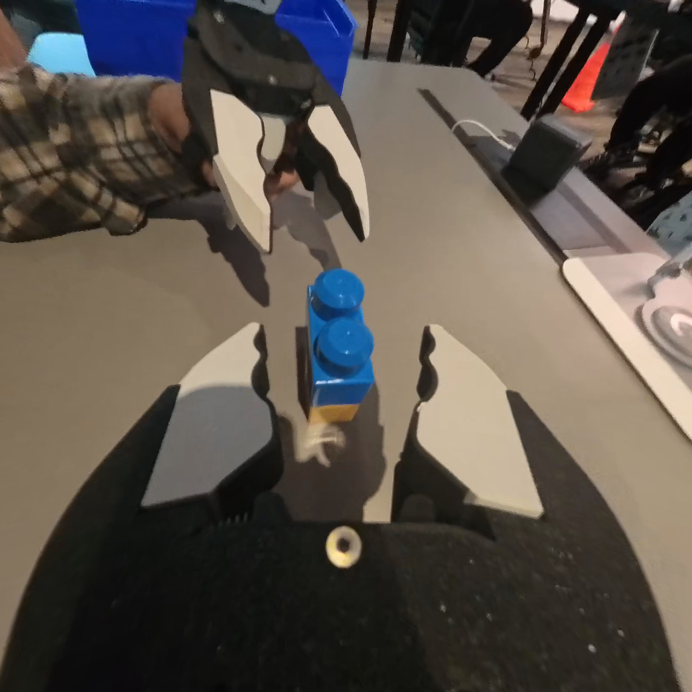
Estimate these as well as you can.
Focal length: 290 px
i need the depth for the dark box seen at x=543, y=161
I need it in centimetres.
39.8 cm

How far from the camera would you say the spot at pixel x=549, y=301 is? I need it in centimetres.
30.3 cm

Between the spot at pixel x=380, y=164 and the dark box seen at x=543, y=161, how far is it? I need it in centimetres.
22.6 cm

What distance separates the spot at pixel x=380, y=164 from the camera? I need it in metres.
0.387 m

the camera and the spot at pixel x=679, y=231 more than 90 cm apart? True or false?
true

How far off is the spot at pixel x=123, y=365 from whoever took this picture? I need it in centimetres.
20.8 cm

